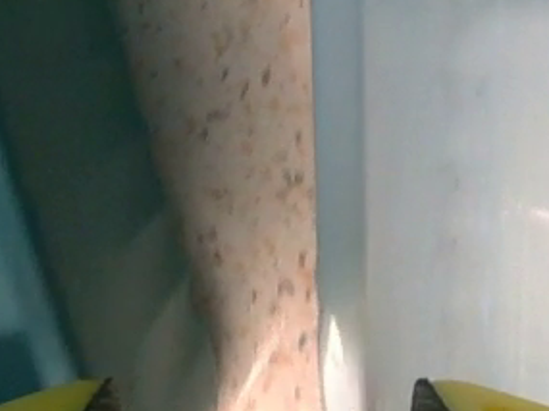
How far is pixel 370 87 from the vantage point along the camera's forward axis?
144mm

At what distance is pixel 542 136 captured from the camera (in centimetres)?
13.8

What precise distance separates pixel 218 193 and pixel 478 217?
0.053 m

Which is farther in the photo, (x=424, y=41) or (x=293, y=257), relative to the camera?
(x=293, y=257)

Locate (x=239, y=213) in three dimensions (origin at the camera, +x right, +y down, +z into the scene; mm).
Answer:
(-7, 1, 161)

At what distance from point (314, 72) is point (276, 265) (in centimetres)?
4.3

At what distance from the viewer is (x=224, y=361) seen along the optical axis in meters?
0.175

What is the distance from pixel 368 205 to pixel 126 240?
0.160 ft

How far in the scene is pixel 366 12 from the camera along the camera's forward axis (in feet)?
0.457

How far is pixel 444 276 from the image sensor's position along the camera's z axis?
15.3 cm

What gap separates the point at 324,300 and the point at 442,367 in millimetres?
28

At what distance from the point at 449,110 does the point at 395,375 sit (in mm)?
58

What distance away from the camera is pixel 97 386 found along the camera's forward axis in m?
0.088

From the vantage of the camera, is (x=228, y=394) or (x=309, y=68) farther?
(x=228, y=394)

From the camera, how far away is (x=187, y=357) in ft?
0.544

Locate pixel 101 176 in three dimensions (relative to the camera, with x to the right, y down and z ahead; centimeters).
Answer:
(-3.3, -0.6, 14.4)

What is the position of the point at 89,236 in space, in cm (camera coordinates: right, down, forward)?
(-3.3, 0.5, 13.6)

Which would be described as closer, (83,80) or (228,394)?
(83,80)

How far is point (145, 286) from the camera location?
154mm

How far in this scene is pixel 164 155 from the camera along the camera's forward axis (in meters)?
0.161

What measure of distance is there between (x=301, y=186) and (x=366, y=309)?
0.097ft
